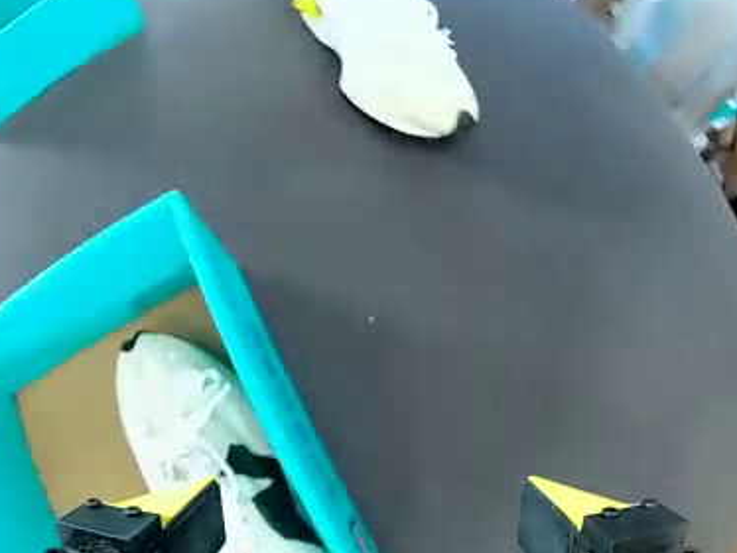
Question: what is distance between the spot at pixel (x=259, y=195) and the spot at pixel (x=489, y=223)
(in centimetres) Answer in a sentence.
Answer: The actual distance between the spot at pixel (x=259, y=195) and the spot at pixel (x=489, y=223) is close to 22.4 centimetres.

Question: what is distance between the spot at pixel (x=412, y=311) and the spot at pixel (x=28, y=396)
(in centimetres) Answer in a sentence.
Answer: The actual distance between the spot at pixel (x=412, y=311) and the spot at pixel (x=28, y=396) is close to 40.1 centimetres.

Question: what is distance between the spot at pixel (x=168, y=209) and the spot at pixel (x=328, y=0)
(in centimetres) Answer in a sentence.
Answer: The actual distance between the spot at pixel (x=168, y=209) and the spot at pixel (x=328, y=0) is close to 29.9 centimetres.

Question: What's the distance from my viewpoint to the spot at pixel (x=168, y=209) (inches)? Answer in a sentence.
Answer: The camera sees the spot at pixel (x=168, y=209) at a depth of 9.3 inches.

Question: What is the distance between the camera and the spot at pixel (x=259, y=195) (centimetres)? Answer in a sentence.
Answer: Along the camera's viewing axis, the spot at pixel (x=259, y=195) is 38.8 centimetres out.

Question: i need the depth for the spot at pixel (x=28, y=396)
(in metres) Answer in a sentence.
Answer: The range from the camera to the spot at pixel (x=28, y=396) is 0.308 metres.

